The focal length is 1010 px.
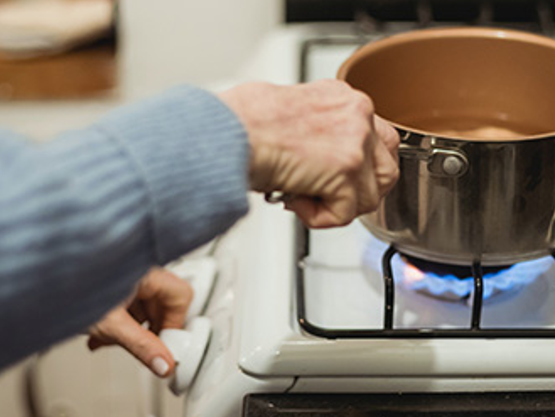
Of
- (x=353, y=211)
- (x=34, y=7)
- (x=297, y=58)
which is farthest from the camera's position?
(x=34, y=7)

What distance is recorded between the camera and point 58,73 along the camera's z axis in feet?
3.90

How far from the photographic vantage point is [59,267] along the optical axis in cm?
45

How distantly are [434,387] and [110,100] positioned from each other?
650 millimetres

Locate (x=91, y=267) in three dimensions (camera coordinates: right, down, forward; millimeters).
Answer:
(-84, 27, 464)

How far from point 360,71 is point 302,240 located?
0.14 metres

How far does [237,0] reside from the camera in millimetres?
1135

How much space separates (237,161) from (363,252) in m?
0.29

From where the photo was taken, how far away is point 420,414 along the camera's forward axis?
2.13ft

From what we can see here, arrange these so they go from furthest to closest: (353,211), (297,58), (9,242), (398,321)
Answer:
(297,58)
(398,321)
(353,211)
(9,242)

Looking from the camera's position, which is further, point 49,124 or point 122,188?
point 49,124

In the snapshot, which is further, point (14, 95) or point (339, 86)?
point (14, 95)

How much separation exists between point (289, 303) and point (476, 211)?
0.15 meters

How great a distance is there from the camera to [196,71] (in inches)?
46.2

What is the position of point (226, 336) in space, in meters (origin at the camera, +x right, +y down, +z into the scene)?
(-0.04, 0.09, 0.72)

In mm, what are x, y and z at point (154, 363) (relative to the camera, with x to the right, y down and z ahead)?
(-87, 110, 723)

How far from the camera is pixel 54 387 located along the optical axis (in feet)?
4.19

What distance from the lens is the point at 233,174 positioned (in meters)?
0.51

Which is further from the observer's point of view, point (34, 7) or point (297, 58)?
point (34, 7)

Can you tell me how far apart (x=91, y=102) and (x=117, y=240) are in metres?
0.75

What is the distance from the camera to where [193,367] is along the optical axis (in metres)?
0.72

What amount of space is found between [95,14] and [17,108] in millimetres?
151

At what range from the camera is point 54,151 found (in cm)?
47
